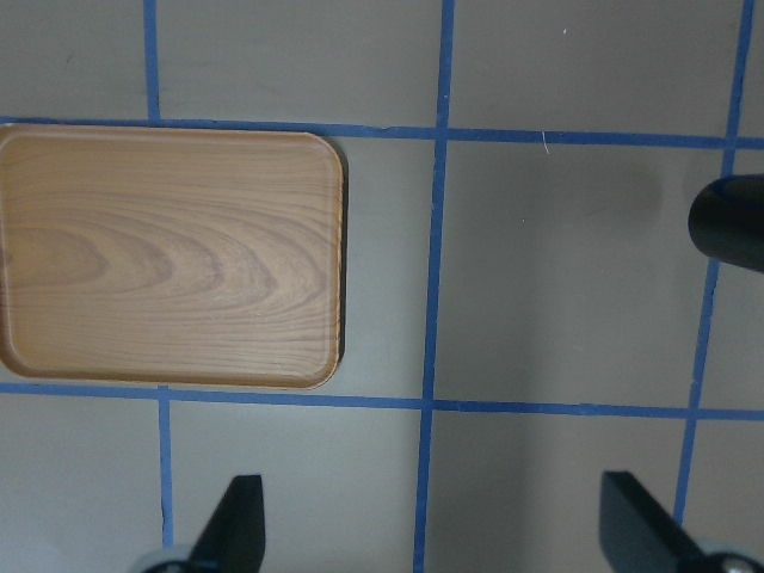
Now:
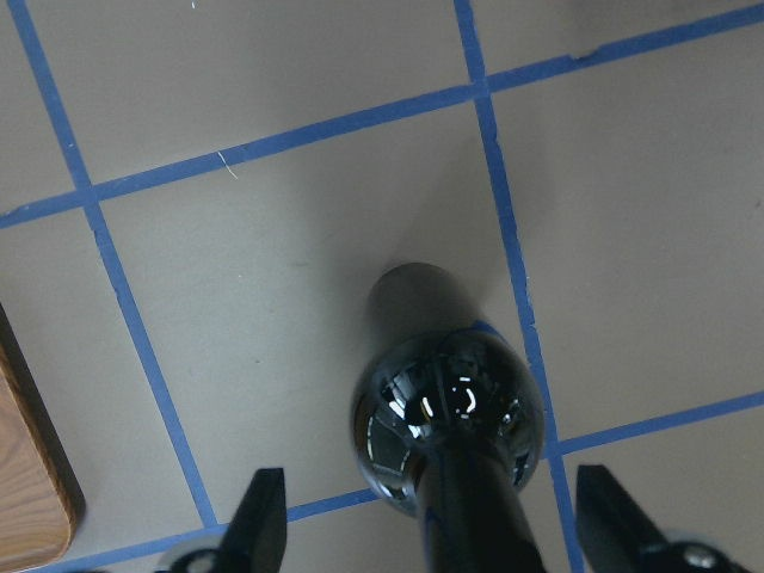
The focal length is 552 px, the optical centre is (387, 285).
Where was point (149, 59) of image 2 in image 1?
[522, 56]
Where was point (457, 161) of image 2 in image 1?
[698, 187]
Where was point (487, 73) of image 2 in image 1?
[738, 135]
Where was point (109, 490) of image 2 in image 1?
[365, 348]
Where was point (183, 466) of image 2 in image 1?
[426, 346]
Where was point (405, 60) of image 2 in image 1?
[688, 109]
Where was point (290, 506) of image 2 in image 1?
[490, 400]
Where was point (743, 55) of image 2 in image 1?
out of view
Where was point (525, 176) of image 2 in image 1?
hidden
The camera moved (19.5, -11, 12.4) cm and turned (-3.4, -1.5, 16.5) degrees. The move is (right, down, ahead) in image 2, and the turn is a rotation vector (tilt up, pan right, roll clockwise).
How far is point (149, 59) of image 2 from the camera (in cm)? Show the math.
Same point in image 1: (522, 56)
Lens distortion: small
Without the rotation = (522, 56) rotated by (3.4, 1.5, -16.5) degrees = (463, -17)
Disparity in x = 463 - 149 = 314 px
Pixels from centre = 463 - 387 = 76 px
Depth = (focal length * move right - pixels from centre * move ahead) / disparity = (552 * 19.5 - 76 * 12.4) / 314 = (10764 - 942.4) / 314 = 9821.6 / 314 = 31.3 cm
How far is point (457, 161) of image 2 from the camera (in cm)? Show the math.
Same point in image 1: (698, 187)
Lens distortion: small
Without the rotation = (698, 187) rotated by (3.4, 1.5, -16.5) degrees = (676, 62)
Disparity in x = 676 - 457 = 219 px
Pixels from centre = 676 - 387 = 289 px
Depth = (focal length * move right - pixels from centre * move ahead) / disparity = (552 * 19.5 - 289 * 12.4) / 219 = (10764 - 3583.6) / 219 = 7180.4 / 219 = 32.8 cm
